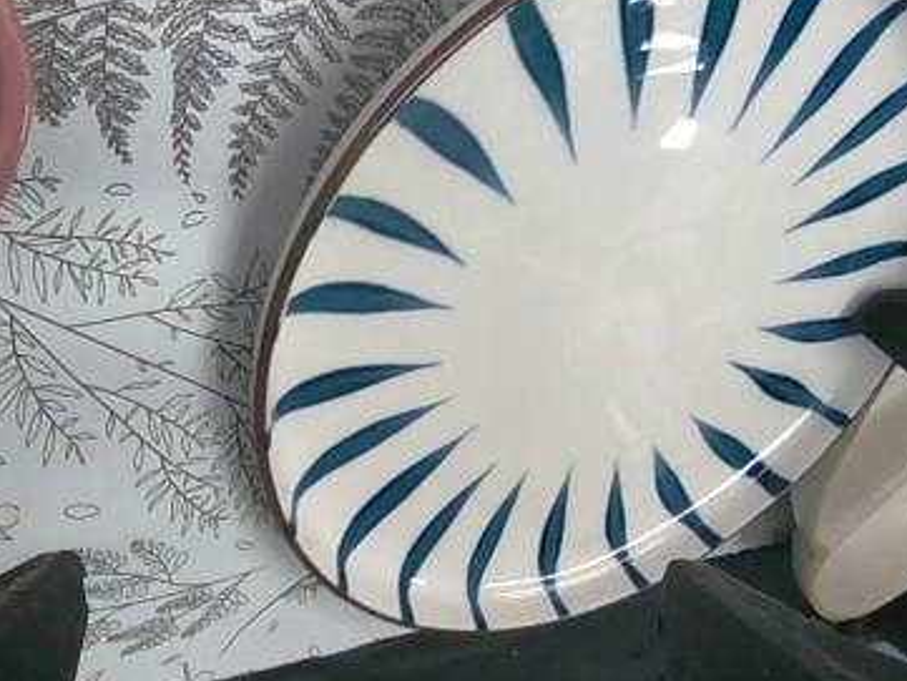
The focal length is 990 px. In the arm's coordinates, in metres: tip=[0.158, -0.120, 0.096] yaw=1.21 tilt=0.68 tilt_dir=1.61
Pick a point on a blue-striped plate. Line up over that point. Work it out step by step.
Blue-striped plate: at (559, 345)
Spot straight below the gripper: (139, 354)
Error right in the picture ≈ 0.109 m
Error up in the picture ≈ -0.027 m
Picture right, in the arm's axes = (cos(yaw), sin(yaw)) = (cos(1.21), sin(1.21)) = (0.353, 0.936)
Picture up, in the arm's axes = (-sin(yaw), cos(yaw)) = (-0.936, 0.353)
Move = error right · picture right + error up · picture up = 0.109 · (0.353, 0.936) + (-0.027) · (-0.936, 0.353) = (0.064, 0.092) m
Target = tip + move = (0.158, -0.120) + (0.064, 0.092) = (0.222, -0.028) m
Distance to move = √(0.064² + 0.092²) = 0.112 m
Already lined up (within 0.02 m)? 0.112 ≥ 0.02, so no
